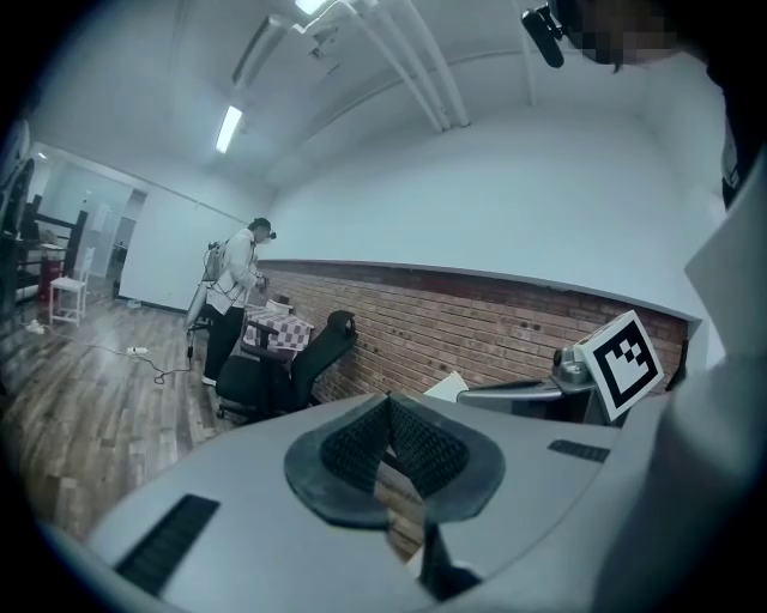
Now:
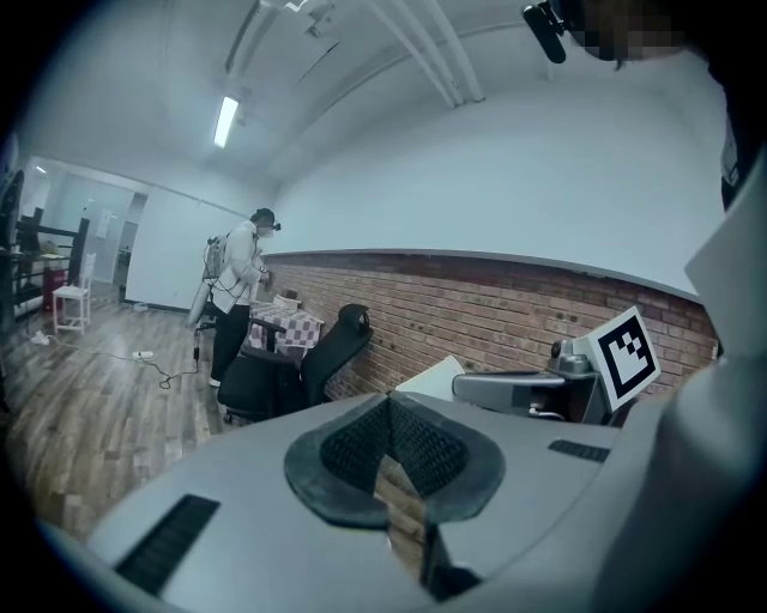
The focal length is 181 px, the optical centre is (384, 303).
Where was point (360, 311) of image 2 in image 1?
[347, 317]
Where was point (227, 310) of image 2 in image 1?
[223, 312]
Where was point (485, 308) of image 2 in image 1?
[458, 317]
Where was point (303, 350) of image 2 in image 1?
[293, 352]
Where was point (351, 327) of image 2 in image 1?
[339, 332]
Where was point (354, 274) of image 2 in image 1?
[343, 283]
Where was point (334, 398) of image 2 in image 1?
[323, 398]
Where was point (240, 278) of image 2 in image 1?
[237, 282]
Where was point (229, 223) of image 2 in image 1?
[226, 227]
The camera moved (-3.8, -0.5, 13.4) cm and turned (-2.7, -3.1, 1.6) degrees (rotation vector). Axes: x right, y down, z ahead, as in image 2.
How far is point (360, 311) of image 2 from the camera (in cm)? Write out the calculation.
Same point in image 1: (347, 317)
Lens distortion: small
Without the rotation = (347, 317) rotated by (2.7, 3.1, -1.6) degrees = (357, 309)
Disparity in x = 357 − 360 = -3 px, too small to triangulate
Depth by eye ≈ 108.1 cm
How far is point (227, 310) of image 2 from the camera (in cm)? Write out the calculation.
Same point in image 1: (223, 312)
Lens distortion: too large to triangulate
Depth by eye ≈ 118.7 cm
